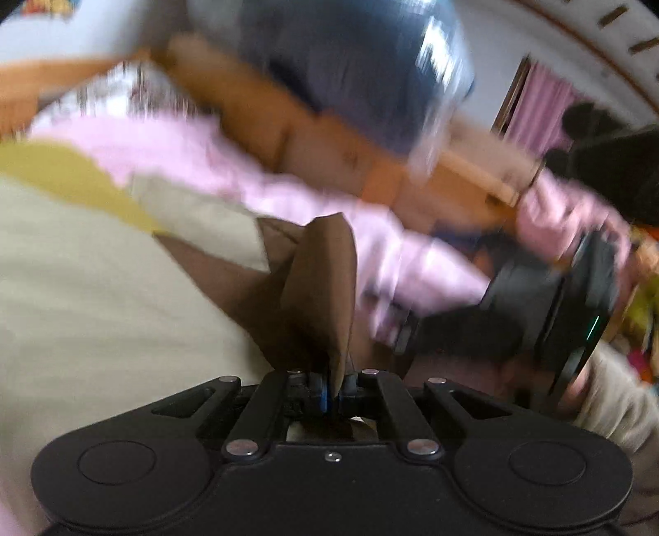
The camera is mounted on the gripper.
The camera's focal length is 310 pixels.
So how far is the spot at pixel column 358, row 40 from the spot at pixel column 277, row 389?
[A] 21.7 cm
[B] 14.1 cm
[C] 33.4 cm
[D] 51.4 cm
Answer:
[C] 33.4 cm
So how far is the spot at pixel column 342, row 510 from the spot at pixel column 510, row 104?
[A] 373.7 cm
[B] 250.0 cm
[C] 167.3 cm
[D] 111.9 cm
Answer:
[A] 373.7 cm
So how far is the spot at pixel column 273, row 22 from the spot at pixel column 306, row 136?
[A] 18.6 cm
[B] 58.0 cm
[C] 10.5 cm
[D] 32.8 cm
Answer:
[A] 18.6 cm
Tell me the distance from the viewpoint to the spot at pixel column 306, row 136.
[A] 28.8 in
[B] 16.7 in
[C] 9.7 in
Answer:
[B] 16.7 in
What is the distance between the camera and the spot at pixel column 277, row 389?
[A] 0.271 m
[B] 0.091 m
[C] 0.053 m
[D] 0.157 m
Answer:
[B] 0.091 m
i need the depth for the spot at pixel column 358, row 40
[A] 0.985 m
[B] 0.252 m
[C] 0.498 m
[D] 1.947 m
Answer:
[B] 0.252 m
